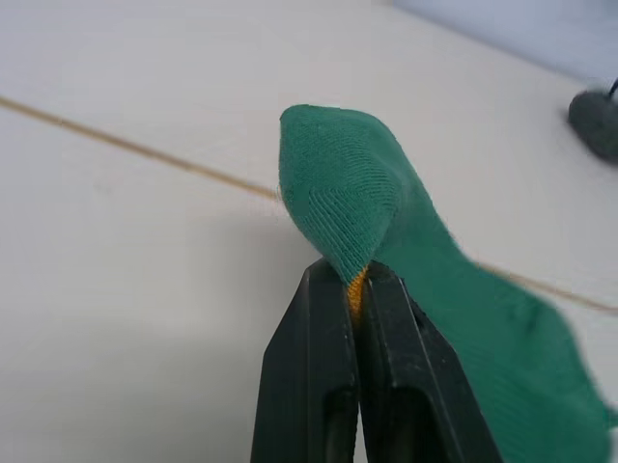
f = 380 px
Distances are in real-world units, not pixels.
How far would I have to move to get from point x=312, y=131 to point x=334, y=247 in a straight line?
3.8 cm

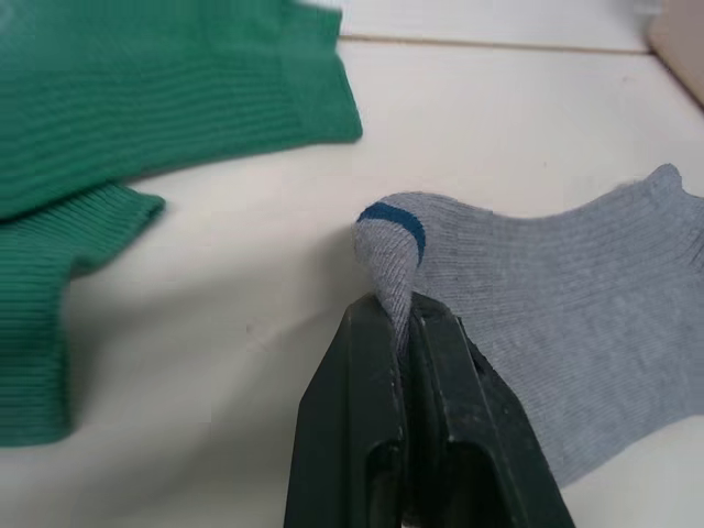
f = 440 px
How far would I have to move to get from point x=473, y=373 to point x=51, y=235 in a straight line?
9.9 cm

